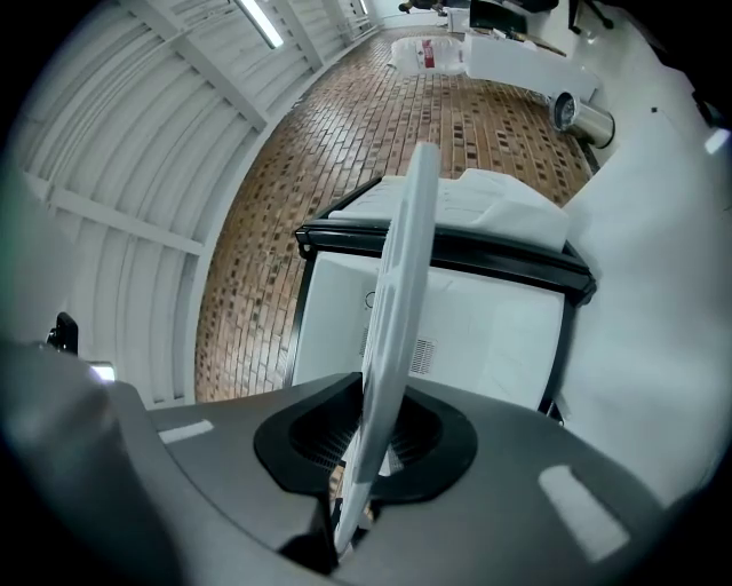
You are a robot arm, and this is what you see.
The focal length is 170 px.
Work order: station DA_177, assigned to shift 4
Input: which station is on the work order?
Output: The station is DA_177.
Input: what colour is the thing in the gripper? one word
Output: White
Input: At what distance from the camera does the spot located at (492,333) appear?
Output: 0.362 m
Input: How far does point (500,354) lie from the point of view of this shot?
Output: 0.317 m
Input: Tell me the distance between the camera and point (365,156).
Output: 0.750 m
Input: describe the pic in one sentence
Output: A fisheye view of a gripper with a thin white object between its jaws, above an open white box-like unit with black edging in a room with a brick-patterned floor.
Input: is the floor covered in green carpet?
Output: No, it's brick-patterned.
